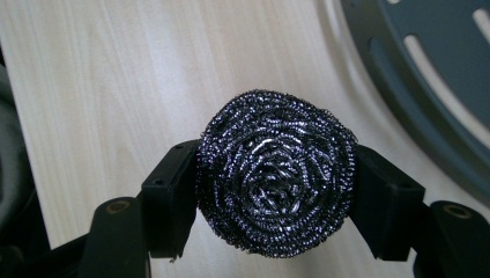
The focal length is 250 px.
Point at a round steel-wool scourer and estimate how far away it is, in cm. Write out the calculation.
Pixel: (276, 148)
Opposite edges: (265, 255), (284, 94)
Apparent size = √((284 − 265)² + (255 − 94)²) = 162 px
Actual size ≈ 4.6 cm
Depth = focal length × actual size / apparent size = 250 × 4.6 / 162 = 7.1 cm
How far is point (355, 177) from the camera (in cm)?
7.2
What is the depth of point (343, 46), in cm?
15.5
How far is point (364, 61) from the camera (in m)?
0.15
